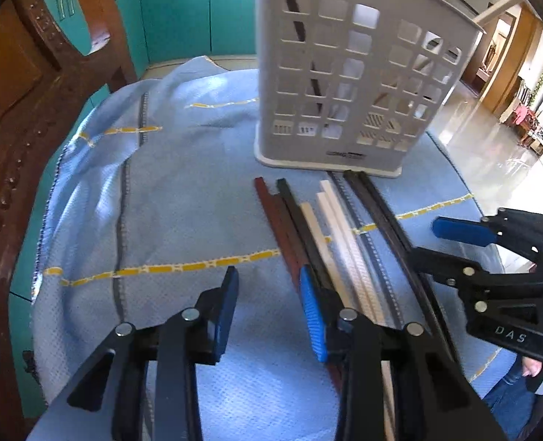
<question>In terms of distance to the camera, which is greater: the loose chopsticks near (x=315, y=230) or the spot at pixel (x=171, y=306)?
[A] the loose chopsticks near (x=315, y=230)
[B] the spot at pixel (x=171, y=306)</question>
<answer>A</answer>
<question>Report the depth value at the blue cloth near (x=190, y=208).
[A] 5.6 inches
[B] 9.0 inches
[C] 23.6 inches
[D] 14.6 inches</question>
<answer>A</answer>
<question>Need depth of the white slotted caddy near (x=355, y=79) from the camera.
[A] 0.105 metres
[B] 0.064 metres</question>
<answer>A</answer>
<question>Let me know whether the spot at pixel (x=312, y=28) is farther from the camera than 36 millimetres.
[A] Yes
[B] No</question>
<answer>A</answer>
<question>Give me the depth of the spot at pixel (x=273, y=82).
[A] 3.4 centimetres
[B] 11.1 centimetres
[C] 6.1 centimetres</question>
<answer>B</answer>
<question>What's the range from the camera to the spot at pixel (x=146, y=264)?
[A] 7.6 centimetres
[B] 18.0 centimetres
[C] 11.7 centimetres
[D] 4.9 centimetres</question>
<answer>C</answer>
